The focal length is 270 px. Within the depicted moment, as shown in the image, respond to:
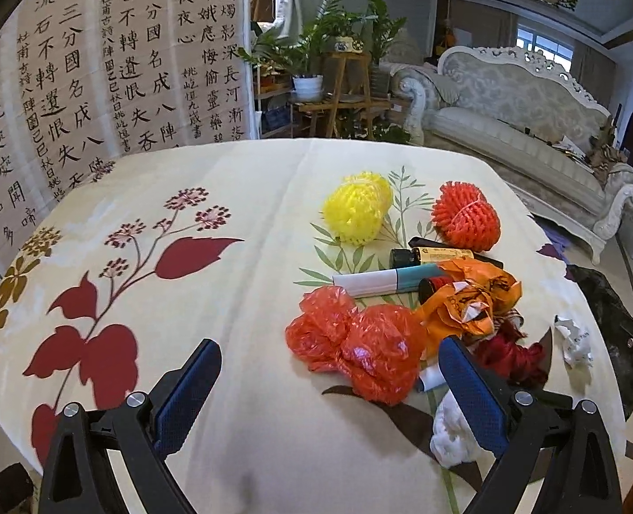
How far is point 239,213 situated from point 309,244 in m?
0.09

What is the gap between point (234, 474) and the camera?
107mm

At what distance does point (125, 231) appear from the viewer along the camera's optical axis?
0.26m

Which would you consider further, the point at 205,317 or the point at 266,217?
the point at 266,217

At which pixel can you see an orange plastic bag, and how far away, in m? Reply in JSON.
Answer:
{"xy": [471, 306], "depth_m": 0.128}

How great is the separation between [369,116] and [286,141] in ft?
3.74

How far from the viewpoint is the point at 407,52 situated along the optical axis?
109.34 inches

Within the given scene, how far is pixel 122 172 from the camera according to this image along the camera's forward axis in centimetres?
38.8

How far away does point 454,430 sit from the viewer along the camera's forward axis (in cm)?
10.2

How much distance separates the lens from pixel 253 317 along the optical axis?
7.26 inches

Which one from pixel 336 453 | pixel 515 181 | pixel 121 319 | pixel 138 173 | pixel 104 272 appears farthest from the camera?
pixel 515 181

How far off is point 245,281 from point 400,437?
6.20 inches

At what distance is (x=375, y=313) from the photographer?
13.6 centimetres

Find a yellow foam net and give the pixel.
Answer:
[359, 210]

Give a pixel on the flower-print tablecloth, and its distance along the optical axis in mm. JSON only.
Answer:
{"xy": [237, 478], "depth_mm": 106}

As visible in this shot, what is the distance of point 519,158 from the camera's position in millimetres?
1186

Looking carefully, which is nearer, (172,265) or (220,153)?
(172,265)

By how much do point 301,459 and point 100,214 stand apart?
38.5 centimetres

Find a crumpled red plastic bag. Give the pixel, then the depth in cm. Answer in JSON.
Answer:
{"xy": [357, 350], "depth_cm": 12.9}

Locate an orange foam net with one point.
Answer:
[465,217]

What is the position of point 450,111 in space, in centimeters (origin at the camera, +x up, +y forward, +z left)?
(94.8, 140.0, -84.5)

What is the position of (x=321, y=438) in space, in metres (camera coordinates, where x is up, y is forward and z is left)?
(-0.100, 0.126, -0.002)
